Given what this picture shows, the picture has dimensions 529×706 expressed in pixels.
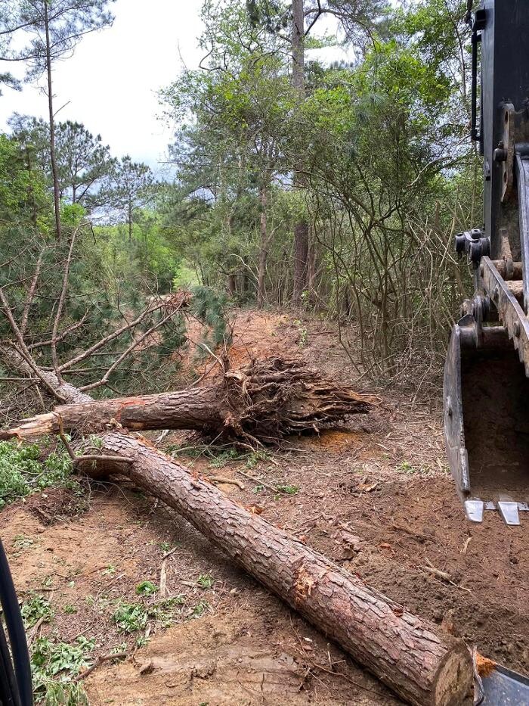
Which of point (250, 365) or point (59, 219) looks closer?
point (250, 365)

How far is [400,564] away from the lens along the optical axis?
3.27 metres

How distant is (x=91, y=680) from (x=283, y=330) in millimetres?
9051

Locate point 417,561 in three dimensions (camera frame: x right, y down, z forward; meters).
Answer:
(0.96, 1.30, 3.32)

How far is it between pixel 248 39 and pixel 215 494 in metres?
14.4

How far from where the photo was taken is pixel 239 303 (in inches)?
696

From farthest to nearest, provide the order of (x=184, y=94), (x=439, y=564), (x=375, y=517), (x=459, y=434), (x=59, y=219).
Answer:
(x=184, y=94) → (x=59, y=219) → (x=375, y=517) → (x=439, y=564) → (x=459, y=434)

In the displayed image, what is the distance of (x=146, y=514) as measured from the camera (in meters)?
4.23

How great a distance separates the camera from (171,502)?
13.0 ft

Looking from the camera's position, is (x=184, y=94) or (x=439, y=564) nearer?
(x=439, y=564)

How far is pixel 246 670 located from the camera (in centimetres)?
251

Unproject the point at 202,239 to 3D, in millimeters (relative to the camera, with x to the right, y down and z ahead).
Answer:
(-2237, -4117, 19234)

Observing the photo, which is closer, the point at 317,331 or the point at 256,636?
the point at 256,636

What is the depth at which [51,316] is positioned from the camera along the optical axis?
752 centimetres

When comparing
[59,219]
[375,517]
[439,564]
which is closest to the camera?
[439,564]

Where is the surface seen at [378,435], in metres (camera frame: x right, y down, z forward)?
(1.25, 0.90, 5.81)

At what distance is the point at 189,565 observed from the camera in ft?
11.5

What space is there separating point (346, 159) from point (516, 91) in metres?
4.48

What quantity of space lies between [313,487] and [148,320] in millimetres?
3989

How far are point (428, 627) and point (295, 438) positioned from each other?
133 inches

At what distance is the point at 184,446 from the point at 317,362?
367 centimetres

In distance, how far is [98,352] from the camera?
734cm

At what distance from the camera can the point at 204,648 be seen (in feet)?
8.76
